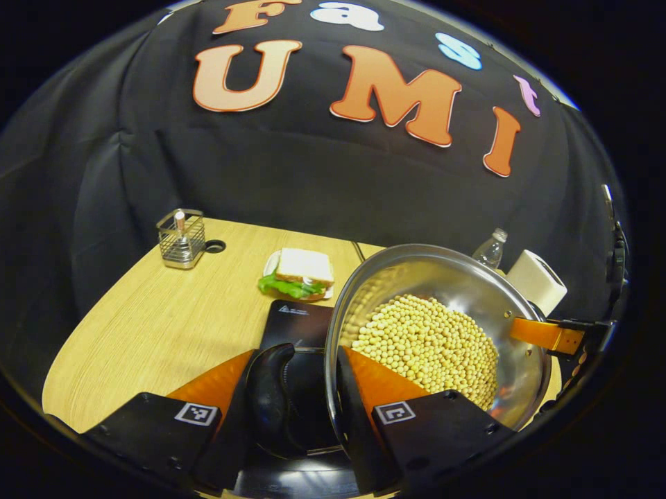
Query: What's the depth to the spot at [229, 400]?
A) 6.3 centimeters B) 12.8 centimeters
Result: A) 6.3 centimeters
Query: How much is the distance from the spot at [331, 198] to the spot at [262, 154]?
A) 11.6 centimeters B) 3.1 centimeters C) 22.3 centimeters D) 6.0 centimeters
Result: C) 22.3 centimeters
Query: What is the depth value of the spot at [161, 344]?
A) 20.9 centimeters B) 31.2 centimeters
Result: A) 20.9 centimeters
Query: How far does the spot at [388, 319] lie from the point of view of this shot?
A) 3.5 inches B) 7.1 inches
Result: B) 7.1 inches
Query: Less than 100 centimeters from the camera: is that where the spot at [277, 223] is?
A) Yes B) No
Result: A) Yes
